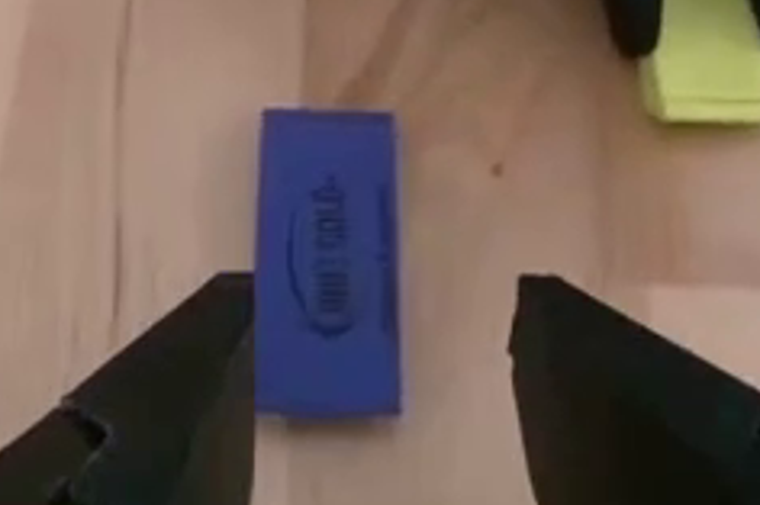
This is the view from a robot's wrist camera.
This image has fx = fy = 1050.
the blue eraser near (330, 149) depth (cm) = 15.7
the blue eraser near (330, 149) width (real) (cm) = 2.0
